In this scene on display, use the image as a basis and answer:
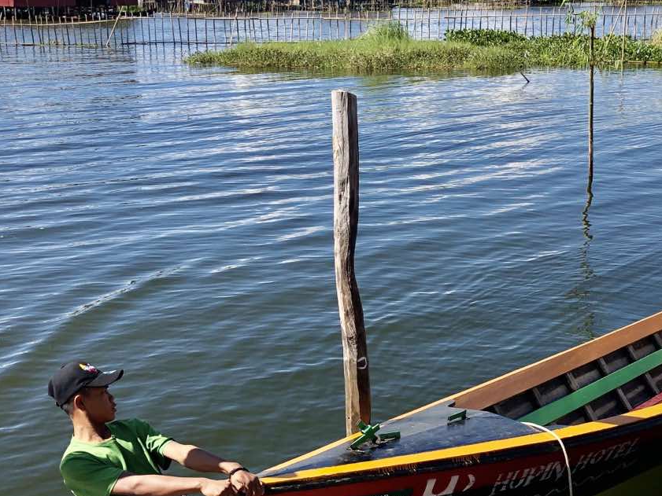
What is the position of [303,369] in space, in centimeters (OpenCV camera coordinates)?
(-32, 146, 1077)

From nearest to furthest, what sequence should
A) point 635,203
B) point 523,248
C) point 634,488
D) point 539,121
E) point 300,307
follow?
point 634,488, point 300,307, point 523,248, point 635,203, point 539,121

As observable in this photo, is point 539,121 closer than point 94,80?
Yes

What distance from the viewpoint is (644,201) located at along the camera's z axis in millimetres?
18212

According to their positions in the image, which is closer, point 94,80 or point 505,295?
point 505,295

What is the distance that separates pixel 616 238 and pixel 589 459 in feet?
33.1

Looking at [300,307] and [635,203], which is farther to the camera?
[635,203]

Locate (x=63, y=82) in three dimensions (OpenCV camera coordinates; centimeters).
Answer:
(-1097, -680, 3843)

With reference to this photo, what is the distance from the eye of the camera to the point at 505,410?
23.7 feet

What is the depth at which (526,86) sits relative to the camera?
1388 inches

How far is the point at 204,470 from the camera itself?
468 cm

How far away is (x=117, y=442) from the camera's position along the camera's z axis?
461 cm

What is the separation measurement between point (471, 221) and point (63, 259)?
7.32 m

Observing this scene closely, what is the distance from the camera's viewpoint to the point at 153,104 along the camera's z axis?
107 feet

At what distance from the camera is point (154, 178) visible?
2142cm

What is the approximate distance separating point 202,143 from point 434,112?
8.09 m

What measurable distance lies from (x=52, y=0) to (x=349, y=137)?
69.9 m

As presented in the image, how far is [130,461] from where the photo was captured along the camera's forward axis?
4611 mm

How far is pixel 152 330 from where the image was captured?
12135 mm

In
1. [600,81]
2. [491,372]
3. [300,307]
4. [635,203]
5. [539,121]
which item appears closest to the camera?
[491,372]

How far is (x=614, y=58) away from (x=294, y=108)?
1735cm

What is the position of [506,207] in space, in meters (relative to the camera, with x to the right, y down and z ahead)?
(3.58, -0.84, 18.02)

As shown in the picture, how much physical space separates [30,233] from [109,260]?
2576 mm
